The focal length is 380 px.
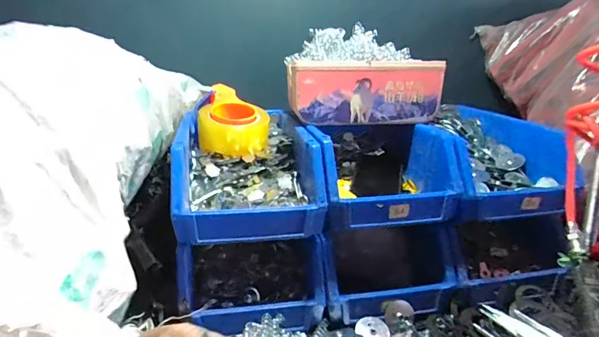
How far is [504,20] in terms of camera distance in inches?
38.62

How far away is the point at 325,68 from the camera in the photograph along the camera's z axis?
597mm

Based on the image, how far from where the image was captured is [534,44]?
35.61 inches

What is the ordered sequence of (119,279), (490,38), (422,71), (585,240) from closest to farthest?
(119,279) → (585,240) → (422,71) → (490,38)

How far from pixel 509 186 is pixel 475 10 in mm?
612

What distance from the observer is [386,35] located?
45.02 inches

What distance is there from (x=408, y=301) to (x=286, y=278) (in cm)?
19.1

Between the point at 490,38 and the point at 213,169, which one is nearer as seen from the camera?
the point at 213,169

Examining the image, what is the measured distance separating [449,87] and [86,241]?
3.433 feet

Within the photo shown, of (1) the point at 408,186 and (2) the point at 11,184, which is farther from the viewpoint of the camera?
(1) the point at 408,186

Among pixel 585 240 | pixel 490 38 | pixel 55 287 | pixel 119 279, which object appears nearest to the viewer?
pixel 55 287

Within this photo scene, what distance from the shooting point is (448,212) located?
55.5 cm

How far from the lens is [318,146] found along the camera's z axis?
1.731 feet

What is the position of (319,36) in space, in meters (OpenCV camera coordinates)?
(0.035, -0.231, 0.660)

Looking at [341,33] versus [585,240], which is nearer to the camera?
[585,240]

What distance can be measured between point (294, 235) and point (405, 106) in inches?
11.60

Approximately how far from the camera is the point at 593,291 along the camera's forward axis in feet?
1.502

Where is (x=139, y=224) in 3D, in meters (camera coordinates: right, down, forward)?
(-0.273, 0.096, 0.642)

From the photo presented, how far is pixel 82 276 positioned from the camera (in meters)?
0.382

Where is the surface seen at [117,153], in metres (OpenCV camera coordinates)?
(-0.233, -0.019, 0.482)

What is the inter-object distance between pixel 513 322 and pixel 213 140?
20.89 inches

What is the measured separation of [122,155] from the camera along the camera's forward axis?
1.626 ft

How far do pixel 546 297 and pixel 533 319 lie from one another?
0.071 metres
